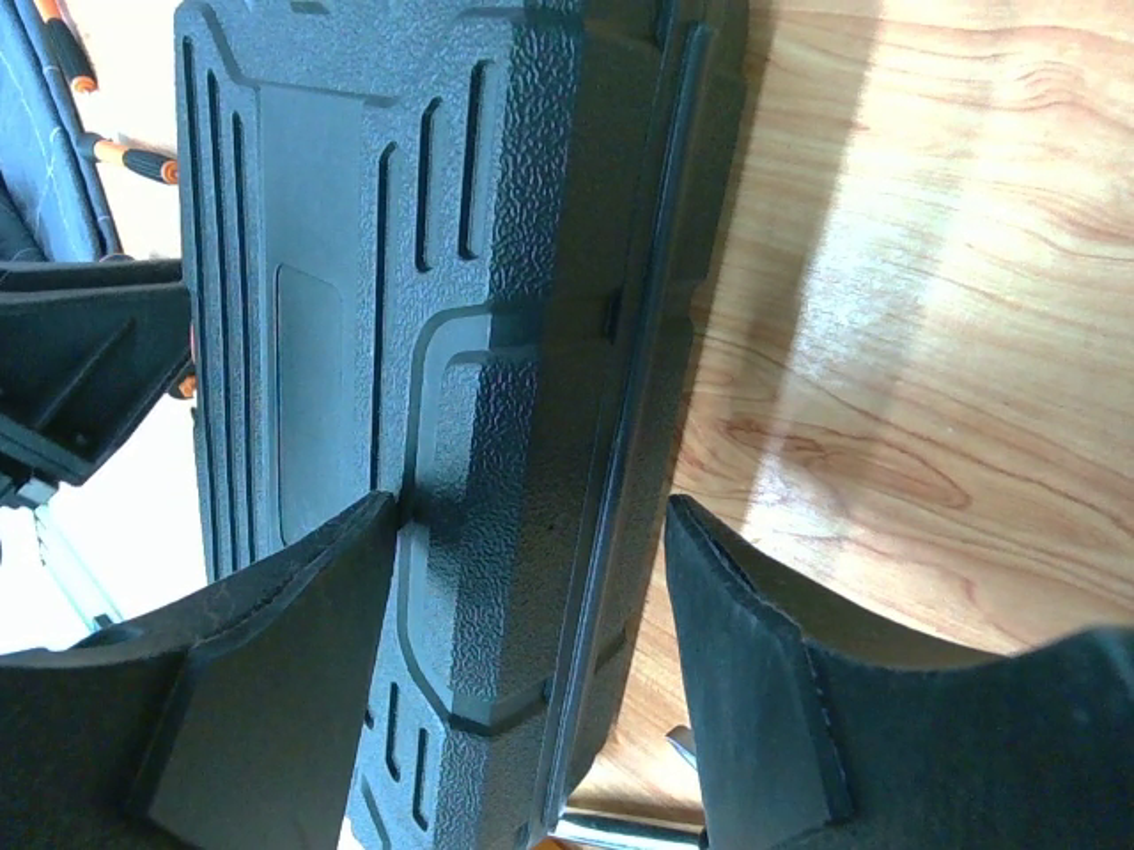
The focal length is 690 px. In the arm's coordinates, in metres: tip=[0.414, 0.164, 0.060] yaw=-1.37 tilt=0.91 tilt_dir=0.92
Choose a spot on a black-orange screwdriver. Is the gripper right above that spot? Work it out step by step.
Black-orange screwdriver: at (73, 61)
Going straight down, the gripper lands at: (532, 510)
Offset right in the image ~ -0.389 m
Offset up in the image ~ 0.163 m
Image right, in the arm's axes = (cos(yaw), sin(yaw)) = (cos(-1.37), sin(-1.37)) = (0.199, -0.980)
Image up, in the arm's axes = (-sin(yaw), cos(yaw)) = (0.980, 0.199)
Move = offset right * image right + offset up * image up = -0.389 * (0.199, -0.980) + 0.163 * (0.980, 0.199) = (0.082, 0.414) m
Goal = tip + move = (0.414, 0.164) + (0.082, 0.414) = (0.496, 0.578) m
Distance to move = sqrt(0.082**2 + 0.414**2) = 0.422 m
Lined up (within 0.02 m)? 0.422 >= 0.02, so no
